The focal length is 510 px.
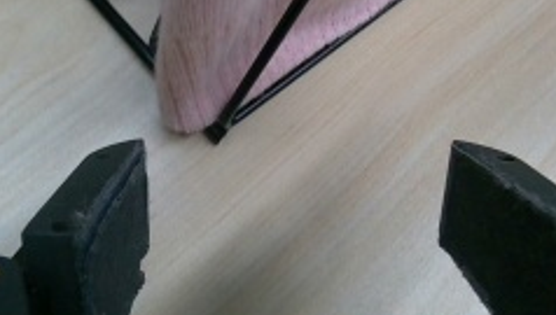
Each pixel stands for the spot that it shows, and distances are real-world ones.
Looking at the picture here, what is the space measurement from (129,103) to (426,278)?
10.2cm

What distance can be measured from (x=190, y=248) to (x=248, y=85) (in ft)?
0.159

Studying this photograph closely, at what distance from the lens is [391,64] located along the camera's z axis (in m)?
0.173

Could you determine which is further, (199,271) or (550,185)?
(199,271)

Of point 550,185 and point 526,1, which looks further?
point 526,1

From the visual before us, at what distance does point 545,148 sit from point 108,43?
147 mm

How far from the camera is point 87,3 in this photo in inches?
6.40

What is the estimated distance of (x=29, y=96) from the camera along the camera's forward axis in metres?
0.148

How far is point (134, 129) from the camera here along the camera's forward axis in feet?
0.493

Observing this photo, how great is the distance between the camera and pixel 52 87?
150 mm

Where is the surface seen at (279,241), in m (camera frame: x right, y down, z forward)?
(0.000, 0.024, 0.146)

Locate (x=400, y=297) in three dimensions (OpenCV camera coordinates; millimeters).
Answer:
(34, 40, 146)

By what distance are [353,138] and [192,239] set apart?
5.9cm

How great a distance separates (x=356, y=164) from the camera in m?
0.159

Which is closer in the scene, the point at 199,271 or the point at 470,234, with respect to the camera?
the point at 470,234

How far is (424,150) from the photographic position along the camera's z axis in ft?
0.538

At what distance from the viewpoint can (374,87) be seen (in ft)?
0.555

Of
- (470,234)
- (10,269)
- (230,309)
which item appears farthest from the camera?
(230,309)

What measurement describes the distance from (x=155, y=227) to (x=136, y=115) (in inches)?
1.38

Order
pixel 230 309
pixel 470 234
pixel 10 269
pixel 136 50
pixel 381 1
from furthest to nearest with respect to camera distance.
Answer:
pixel 381 1, pixel 136 50, pixel 230 309, pixel 470 234, pixel 10 269

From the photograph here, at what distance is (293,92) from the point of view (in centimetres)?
16.3

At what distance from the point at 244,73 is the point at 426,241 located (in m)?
0.073

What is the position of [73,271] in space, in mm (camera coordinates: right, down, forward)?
(-28, 15, 67)
